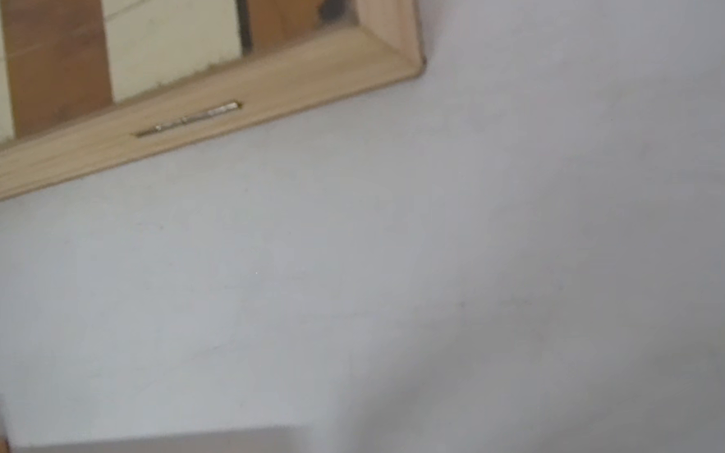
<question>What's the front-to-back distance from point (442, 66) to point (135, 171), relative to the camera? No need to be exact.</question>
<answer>31 mm</answer>
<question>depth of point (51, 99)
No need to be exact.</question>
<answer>98 mm</answer>
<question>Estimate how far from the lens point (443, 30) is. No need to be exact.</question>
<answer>96 mm</answer>
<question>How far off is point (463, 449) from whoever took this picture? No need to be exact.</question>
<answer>94 mm</answer>
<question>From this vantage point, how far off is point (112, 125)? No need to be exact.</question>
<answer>102 mm</answer>
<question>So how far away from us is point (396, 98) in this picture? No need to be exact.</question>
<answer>100 mm</answer>
